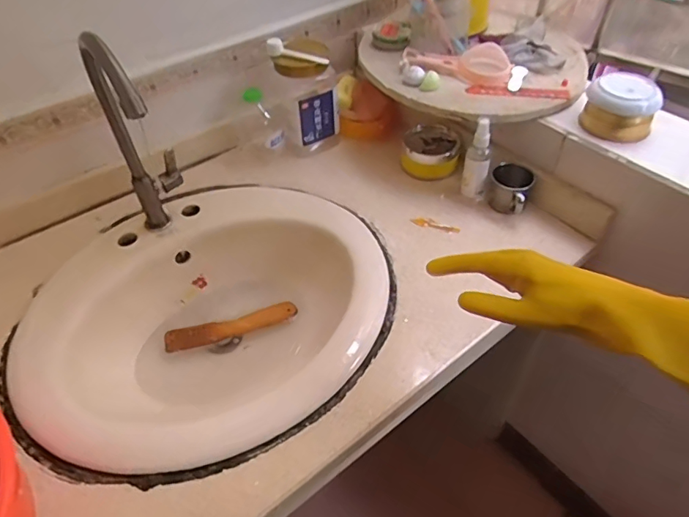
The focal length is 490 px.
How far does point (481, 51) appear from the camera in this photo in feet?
2.703

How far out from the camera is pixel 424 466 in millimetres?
1266

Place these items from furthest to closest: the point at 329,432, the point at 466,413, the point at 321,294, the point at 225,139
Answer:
1. the point at 466,413
2. the point at 225,139
3. the point at 321,294
4. the point at 329,432

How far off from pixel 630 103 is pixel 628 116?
1.8 cm

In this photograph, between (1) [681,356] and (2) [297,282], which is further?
(2) [297,282]

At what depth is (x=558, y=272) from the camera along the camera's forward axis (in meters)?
0.412

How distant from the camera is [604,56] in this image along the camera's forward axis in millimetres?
975

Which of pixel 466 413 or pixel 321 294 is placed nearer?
pixel 321 294

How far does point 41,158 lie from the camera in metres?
0.775

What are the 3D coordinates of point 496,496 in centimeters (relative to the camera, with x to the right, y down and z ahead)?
(38.2, 59.8, 122.9)

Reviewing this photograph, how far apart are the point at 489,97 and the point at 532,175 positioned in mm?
142

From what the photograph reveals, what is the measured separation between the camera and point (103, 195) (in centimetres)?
85.6

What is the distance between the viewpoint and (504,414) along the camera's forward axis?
50.26 inches

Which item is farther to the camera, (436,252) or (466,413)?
(466,413)

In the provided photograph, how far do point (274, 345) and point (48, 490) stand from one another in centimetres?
33.2

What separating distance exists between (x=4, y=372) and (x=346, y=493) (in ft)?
2.766

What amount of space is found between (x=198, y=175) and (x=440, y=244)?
48.1 centimetres

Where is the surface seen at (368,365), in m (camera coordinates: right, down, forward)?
(0.030, 0.133, 0.612)

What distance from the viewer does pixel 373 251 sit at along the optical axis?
0.742m

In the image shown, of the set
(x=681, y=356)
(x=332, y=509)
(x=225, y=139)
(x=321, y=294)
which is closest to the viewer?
(x=681, y=356)

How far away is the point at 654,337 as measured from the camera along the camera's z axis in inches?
14.59

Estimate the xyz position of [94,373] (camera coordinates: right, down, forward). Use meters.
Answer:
(-0.321, 0.149, 0.648)

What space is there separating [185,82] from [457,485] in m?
1.110
